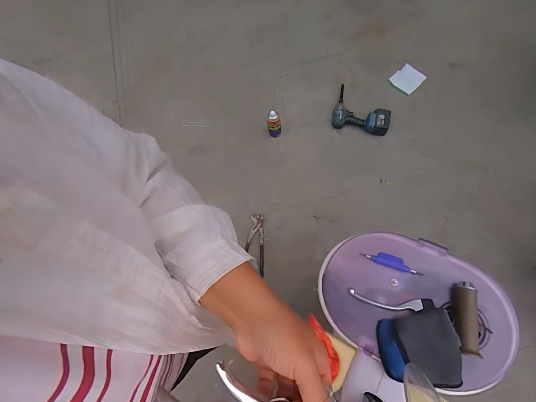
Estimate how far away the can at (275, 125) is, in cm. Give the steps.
Opposite edges: (272, 110), (275, 137)
Real size across the line of sight ≈ 14.1 cm
Size in the image = sqrt((275 - 272)^2 + (137 - 110)^2) = 27 px
Focal length ≈ 280 px
Depth = focal length * real size / size in the image = 280 * 14.1 / 27 = 146.2 cm
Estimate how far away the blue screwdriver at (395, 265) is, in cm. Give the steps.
Opposite edges: (360, 253), (423, 274)
Real size across the line of sight ≈ 14.5 cm
Size in the image = sqrt((423 - 360)^2 + (274 - 253)^2) = 66 px
Depth = focal length * real size / size in the image = 280 * 14.5 / 66 = 61.5 cm
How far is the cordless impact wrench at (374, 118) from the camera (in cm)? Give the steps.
Opposite edges: (335, 106), (390, 122)
Real size across the line of sight ≈ 29.3 cm
Size in the image = sqrt((390 - 335)^2 + (122 - 106)^2) = 57 px
Depth = focal length * real size / size in the image = 280 * 29.3 / 57 = 143.9 cm
